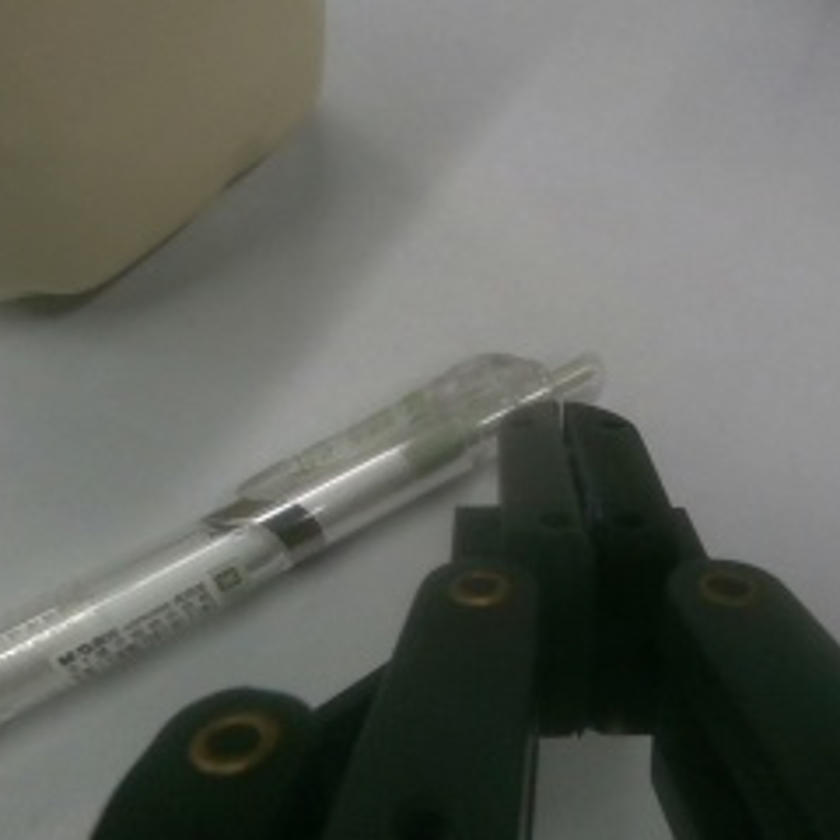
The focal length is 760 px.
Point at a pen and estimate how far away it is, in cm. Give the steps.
Position in the image: (236, 533)
Edge pixels: (146, 553), (185, 624)
Apparent size = sqrt((185 - 146)^2 + (624 - 553)^2) = 81 px
Actual size: about 1.1 cm
Distance from the camera = focal length * actual size / apparent size = 760 * 1.1 / 81 = 10.3 cm
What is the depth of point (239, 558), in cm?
10.2
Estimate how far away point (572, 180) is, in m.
0.160
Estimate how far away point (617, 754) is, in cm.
10.7
